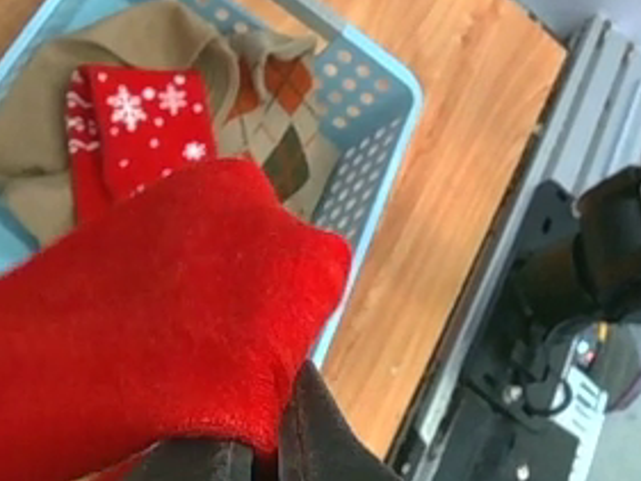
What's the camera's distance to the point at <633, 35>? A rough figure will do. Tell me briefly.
From the lens, the point at <633, 35> is about 91 centimeters away.
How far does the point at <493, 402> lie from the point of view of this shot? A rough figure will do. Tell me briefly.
The point at <493, 402> is at a depth of 66 centimeters.
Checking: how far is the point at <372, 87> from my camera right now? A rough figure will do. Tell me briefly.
Measured from the camera, the point at <372, 87> is 61 centimeters away.
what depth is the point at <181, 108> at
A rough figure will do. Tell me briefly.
The point at <181, 108> lies at roughly 55 centimeters from the camera.
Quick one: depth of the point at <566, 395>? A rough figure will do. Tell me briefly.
Measured from the camera, the point at <566, 395> is 70 centimeters away.
